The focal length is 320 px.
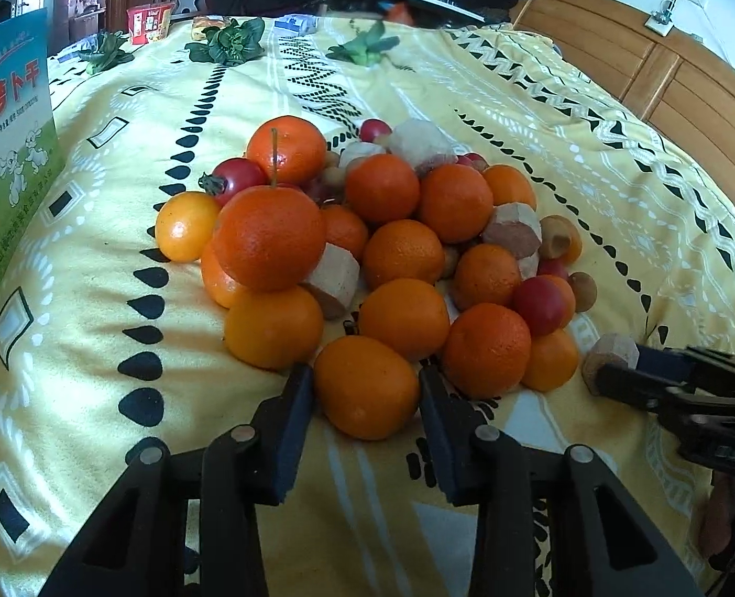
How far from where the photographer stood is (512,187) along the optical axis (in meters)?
0.166

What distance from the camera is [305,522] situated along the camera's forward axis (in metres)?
0.087

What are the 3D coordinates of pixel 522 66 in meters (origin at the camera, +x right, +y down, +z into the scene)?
(0.392, -0.586, 0.586)

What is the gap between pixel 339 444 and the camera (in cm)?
10.7

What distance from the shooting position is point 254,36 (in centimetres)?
34.7

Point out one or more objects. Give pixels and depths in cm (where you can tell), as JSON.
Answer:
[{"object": "yellow patterned bedspread", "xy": [554, 116], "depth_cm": 44.8}, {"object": "red snack cup", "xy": [148, 22]}, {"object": "wooden headboard", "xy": [685, 100]}]

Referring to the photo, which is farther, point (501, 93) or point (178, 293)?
point (501, 93)

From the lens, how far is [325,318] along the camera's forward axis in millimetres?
142

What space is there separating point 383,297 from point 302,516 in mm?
88

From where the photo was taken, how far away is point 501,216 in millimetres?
155

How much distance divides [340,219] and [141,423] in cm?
12.5

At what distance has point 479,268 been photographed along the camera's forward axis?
0.496ft

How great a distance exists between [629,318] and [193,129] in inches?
14.46

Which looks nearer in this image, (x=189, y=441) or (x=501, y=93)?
(x=189, y=441)

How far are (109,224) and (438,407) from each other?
19.0 cm

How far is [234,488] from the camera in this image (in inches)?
2.27

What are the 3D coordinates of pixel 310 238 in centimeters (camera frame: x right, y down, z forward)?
(-1.9, -2.1, 10.7)

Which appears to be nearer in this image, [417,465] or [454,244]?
[417,465]
